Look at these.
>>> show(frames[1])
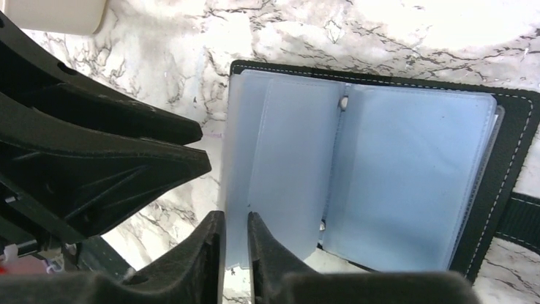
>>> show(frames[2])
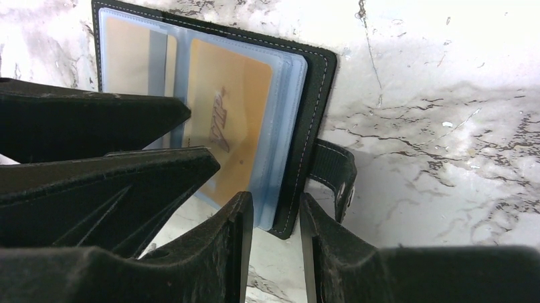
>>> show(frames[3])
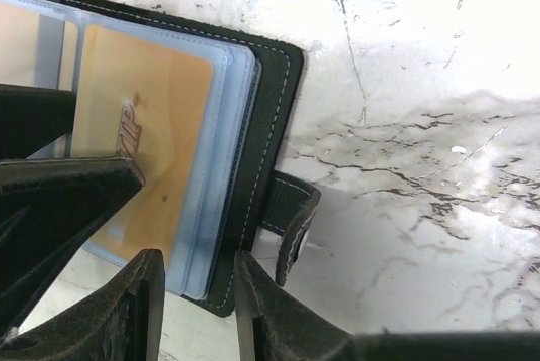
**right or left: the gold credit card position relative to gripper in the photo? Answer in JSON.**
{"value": "left"}

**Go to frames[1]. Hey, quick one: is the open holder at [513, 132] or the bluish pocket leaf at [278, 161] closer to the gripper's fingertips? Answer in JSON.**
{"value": "bluish pocket leaf"}

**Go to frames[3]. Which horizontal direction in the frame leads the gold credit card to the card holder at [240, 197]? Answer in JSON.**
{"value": "right"}

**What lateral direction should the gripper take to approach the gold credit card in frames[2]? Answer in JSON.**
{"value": "left"}

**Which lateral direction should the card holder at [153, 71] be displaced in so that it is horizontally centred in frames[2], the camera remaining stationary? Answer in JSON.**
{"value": "right"}

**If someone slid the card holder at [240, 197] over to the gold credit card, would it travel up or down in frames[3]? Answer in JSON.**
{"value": "up"}

